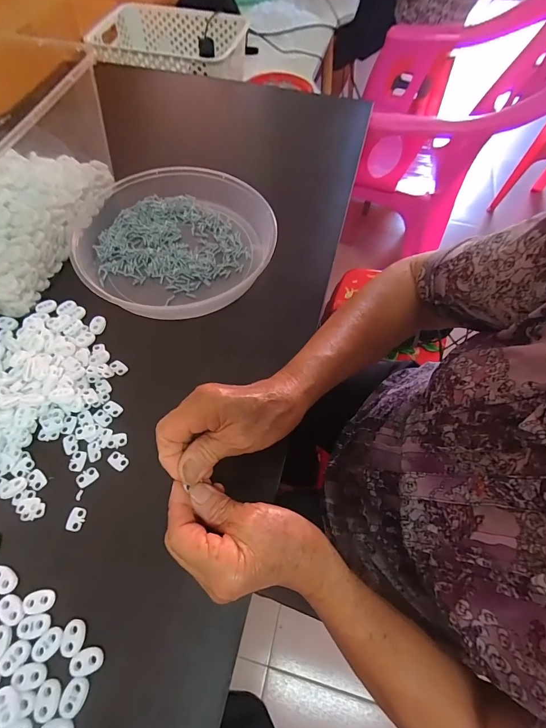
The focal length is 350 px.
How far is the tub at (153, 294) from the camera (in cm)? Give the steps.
Endpoints: (71, 241), (277, 241)
Actual span ≈ 25.2 cm
Span in pixels = 277 - 71 = 206 px
Distance = focal length * actual span / span in pixels = 350 * 25.2 / 206 = 42.8 cm
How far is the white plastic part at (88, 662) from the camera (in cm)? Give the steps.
Endpoints: (69, 673), (102, 651)
Actual span ≈ 2.8 cm
Span in pixels = sqrt((102 - 69)^2 + (673 - 651)^2) = 40 px
Distance = focal length * actual span / span in pixels = 350 * 2.8 / 40 = 24.5 cm
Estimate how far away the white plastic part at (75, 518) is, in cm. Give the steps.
Endpoints: (81, 507), (71, 531)
Actual span ≈ 2.2 cm
Span in pixels = sqrt((81 - 71)^2 + (531 - 507)^2) = 26 px
Distance = focal length * actual span / span in pixels = 350 * 2.2 / 26 = 29.6 cm
